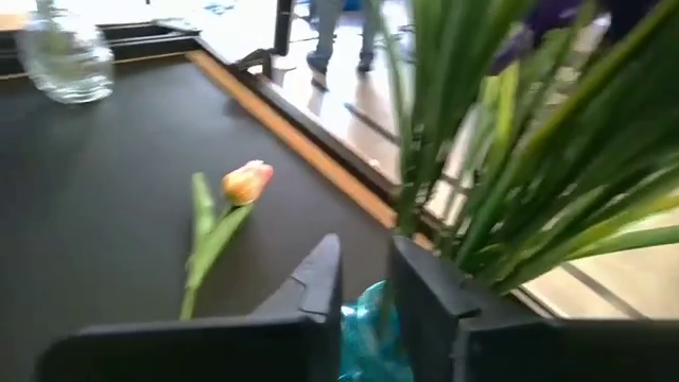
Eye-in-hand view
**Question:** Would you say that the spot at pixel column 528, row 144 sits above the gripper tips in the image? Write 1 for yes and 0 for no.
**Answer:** 1

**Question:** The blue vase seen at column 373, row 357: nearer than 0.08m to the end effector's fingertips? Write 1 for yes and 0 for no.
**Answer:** 1

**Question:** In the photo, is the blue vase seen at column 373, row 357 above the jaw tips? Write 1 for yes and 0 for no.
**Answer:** 0

